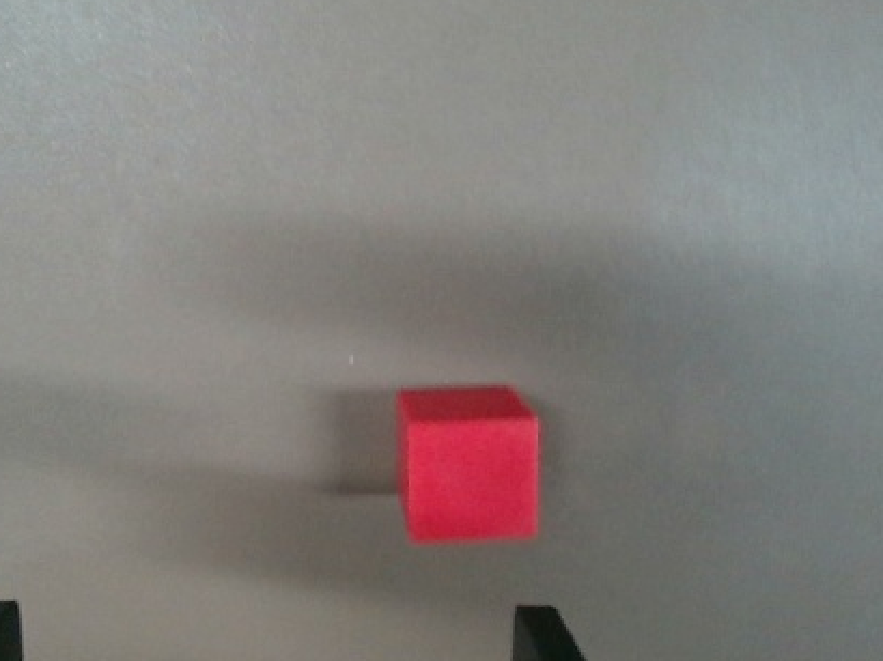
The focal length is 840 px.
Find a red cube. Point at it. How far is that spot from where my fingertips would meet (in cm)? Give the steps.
Where the fingertips would meet: at (268, 658), depth ≈ 16.4 cm
Red cube: at (470, 440), depth ≈ 21.3 cm
Forward = object depth - fingertip depth = 21.3 - 16.4 = 4.9 cm
Right of the fingertips ≈ 4.8 cm
Down from the fingertips ≈ -3.7 cm
Total distance = √(forward² + right² + down²) = √(4.9² + 4.8² + (-3.7)²) = 7.8 cm
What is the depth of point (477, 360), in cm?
25.0
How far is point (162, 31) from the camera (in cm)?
23.1
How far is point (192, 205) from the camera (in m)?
0.241
